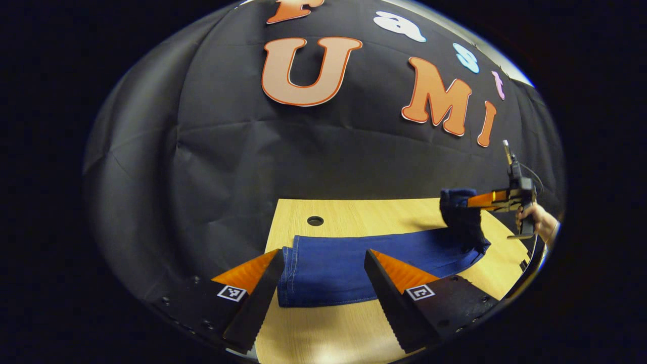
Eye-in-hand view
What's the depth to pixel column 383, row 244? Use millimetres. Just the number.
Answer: 428
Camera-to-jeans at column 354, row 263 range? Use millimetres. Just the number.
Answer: 358
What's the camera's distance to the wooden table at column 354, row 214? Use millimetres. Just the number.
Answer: 588
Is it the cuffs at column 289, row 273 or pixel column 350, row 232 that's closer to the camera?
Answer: cuffs at column 289, row 273
